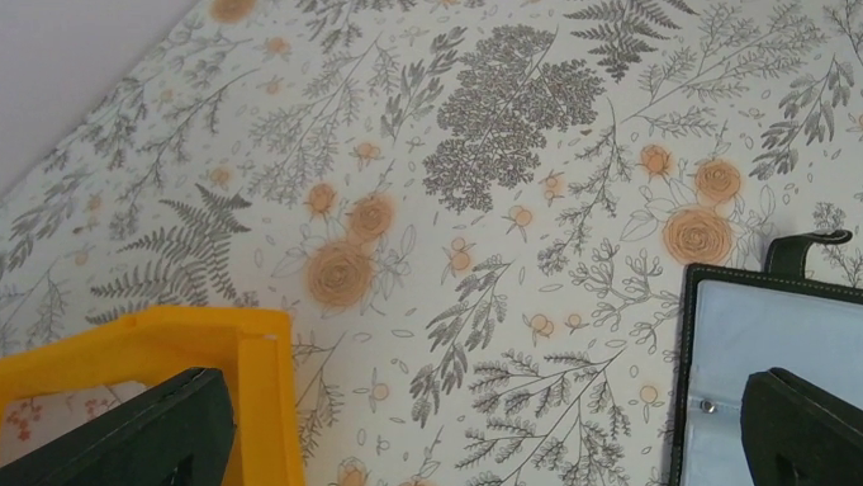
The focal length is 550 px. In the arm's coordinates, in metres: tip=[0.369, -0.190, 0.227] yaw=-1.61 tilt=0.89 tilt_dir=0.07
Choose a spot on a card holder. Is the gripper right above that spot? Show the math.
Card holder: pixel (768, 320)
Spot straight below the gripper: (542, 441)
Error right in the image ≈ 0.124 m
Error up in the image ≈ 0.058 m
Image right, in the arm's axes = (cos(yaw), sin(yaw)) = (cos(-1.61), sin(-1.61)) = (-0.039, -0.999)
Image up, in the arm's axes = (-sin(yaw), cos(yaw)) = (0.999, -0.039)
Move = error right × image right + error up × image up = 0.124 × (-0.039, -0.999) + 0.058 × (0.999, -0.039) = (0.053, -0.126) m
Target = tip + move = (0.369, -0.190) + (0.053, -0.126) = (0.422, -0.316) m
Distance to move = √(0.053² + (-0.126)²) = 0.137 m
Lined up (within 0.02 m)? 0.137 ≥ 0.02, so no
